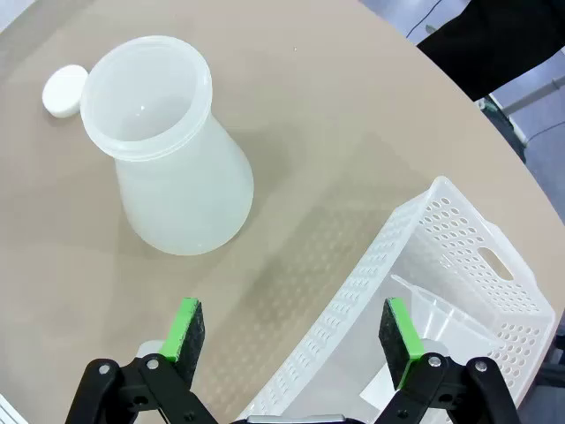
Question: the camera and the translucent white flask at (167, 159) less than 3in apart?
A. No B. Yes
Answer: A. No

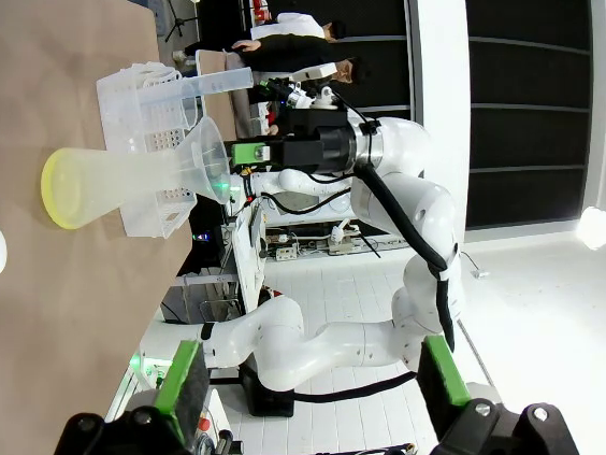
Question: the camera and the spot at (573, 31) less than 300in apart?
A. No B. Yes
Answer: B. Yes

